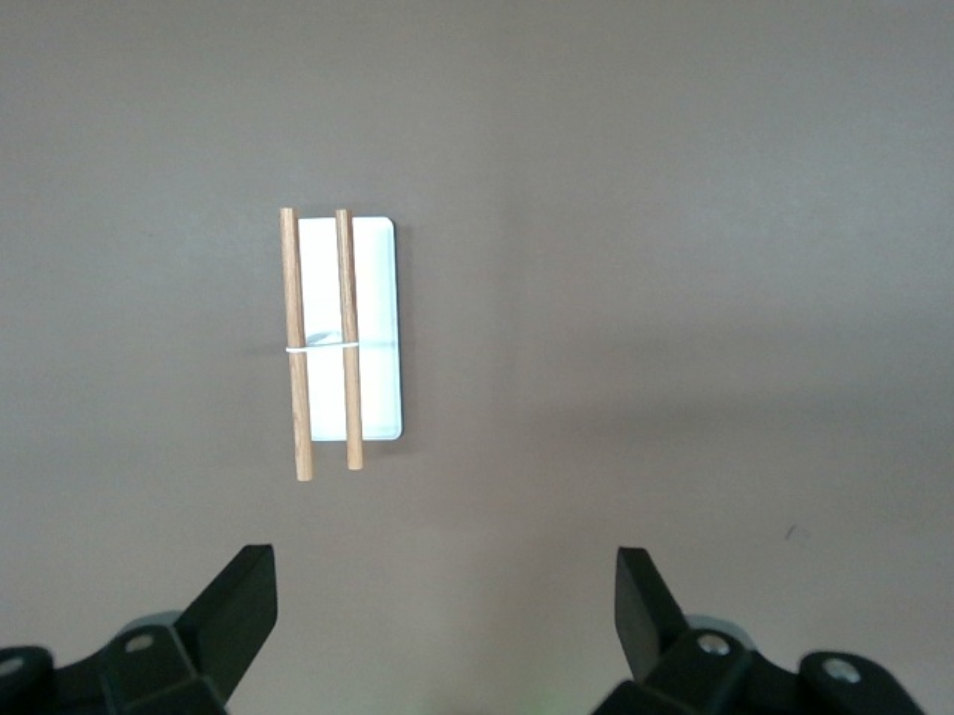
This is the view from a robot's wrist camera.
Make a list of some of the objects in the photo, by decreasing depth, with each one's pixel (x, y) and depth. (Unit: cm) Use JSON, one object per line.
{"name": "wooden stick", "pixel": [343, 218], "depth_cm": 52.9}
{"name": "wooden stick", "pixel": [289, 236], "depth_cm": 48.7}

